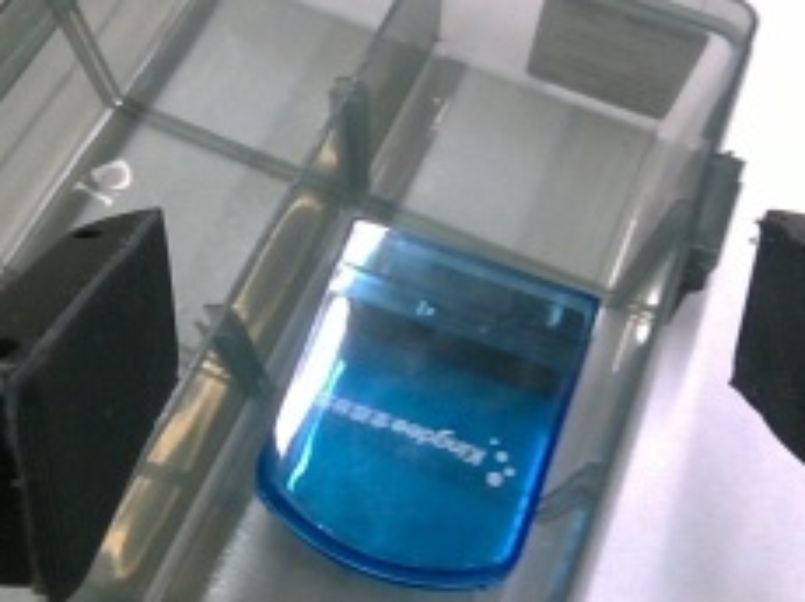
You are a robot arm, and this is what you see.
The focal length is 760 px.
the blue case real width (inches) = 2.0
